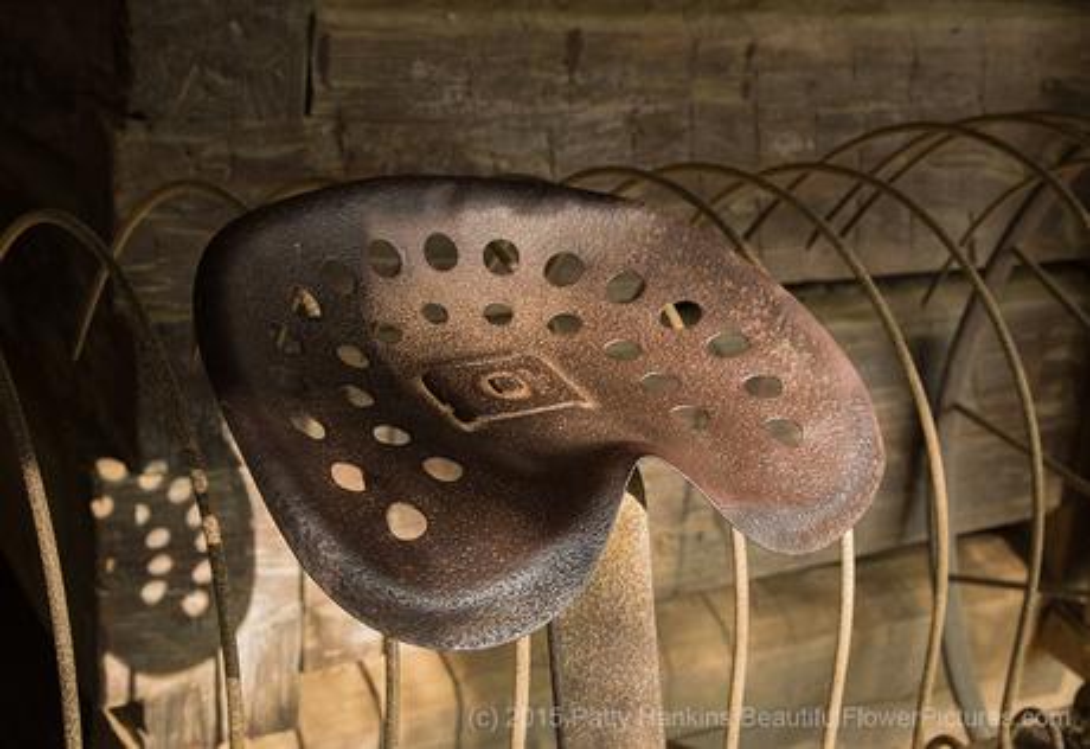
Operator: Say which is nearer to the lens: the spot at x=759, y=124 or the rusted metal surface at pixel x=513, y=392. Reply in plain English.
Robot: The rusted metal surface at pixel x=513, y=392 sits closer.
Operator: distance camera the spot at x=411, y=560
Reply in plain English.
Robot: Looks like 4.1 ft.
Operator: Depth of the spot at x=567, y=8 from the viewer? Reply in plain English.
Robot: 6.3 ft from the camera.
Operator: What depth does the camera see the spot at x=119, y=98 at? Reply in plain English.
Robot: Its depth is about 5.6 ft.
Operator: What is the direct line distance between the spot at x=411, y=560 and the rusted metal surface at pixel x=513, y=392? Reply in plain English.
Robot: Roughly 0.7 ft in a straight line.
